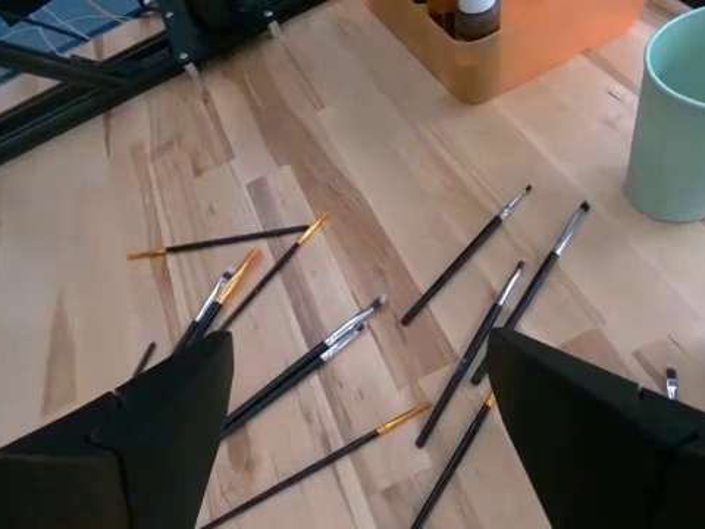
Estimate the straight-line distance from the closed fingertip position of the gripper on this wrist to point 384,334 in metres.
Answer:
0.22

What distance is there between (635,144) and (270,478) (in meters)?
0.31

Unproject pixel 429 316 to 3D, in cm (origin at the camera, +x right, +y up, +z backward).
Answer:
(5.2, -3.5, -32.6)

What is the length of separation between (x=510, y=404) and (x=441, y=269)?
0.25m

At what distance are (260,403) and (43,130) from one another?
45.6 cm

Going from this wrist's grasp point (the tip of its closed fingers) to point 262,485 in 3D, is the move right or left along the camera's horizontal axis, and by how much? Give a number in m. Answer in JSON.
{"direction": "left", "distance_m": 0.060}

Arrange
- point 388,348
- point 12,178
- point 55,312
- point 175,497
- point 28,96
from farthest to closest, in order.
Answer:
point 28,96 > point 12,178 > point 55,312 > point 388,348 > point 175,497

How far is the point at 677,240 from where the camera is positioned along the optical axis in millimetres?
316

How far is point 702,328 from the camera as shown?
0.935 ft

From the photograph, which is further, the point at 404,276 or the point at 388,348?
the point at 404,276

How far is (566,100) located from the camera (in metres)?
0.40

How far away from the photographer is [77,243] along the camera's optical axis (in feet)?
1.45

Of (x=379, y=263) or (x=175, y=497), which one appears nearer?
(x=175, y=497)

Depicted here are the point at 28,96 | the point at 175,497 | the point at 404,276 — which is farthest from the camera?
the point at 28,96

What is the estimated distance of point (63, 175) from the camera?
50.3 cm

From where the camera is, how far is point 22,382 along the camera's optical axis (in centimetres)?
37.1

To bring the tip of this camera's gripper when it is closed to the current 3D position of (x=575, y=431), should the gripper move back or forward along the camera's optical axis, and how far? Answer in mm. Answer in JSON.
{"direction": "back", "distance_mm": 32}

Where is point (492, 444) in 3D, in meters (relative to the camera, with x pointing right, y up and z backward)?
(0.080, -0.103, -0.277)

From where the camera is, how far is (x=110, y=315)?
38.7 centimetres

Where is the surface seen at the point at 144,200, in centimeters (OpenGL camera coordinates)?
(-20.3, 6.2, -45.1)

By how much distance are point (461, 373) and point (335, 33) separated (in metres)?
0.40

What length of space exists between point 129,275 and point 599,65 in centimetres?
43.8

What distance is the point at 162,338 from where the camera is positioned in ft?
1.19

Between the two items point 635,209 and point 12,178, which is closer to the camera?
point 635,209

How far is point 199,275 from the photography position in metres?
0.39

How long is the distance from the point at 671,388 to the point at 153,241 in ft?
1.30

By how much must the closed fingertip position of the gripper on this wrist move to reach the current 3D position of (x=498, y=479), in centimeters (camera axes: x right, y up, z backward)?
(7.7, -10.0, -15.7)
